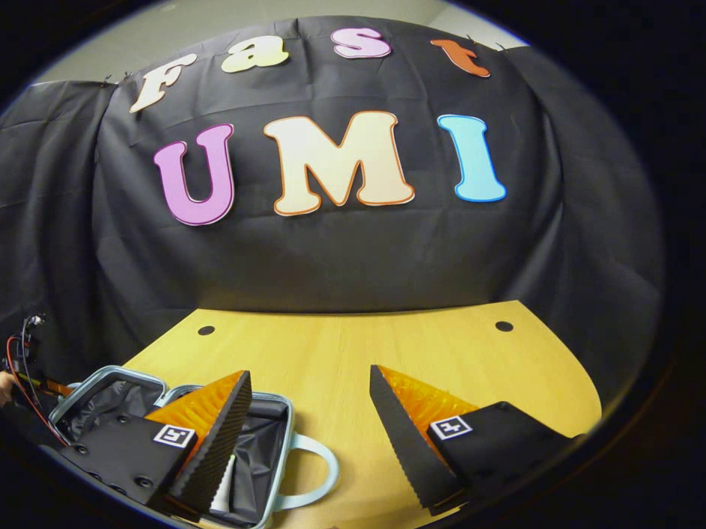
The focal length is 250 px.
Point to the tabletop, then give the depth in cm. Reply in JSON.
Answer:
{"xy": [351, 360], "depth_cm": 48.3}

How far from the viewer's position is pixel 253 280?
62.2 centimetres

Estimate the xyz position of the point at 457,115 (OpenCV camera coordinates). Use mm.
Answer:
(348, -503, 546)

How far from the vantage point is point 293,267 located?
622 millimetres

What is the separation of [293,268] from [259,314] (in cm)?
20.0

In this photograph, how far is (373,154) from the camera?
0.563 meters

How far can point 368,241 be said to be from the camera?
2.035 ft

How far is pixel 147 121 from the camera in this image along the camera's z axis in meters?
0.434

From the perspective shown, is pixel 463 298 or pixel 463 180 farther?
pixel 463 298

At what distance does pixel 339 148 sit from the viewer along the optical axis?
0.547 meters

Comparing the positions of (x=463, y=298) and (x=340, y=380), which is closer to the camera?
(x=340, y=380)

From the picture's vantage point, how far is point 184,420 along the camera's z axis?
0.064 metres

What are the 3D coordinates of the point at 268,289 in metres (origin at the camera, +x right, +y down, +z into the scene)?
(-0.234, 0.081, 0.634)

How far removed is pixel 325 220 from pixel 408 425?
56.4 centimetres

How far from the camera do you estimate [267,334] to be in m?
0.564

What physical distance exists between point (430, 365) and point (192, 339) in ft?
2.018

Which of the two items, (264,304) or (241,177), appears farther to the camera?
(264,304)

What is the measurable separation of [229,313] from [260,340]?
7.75 inches
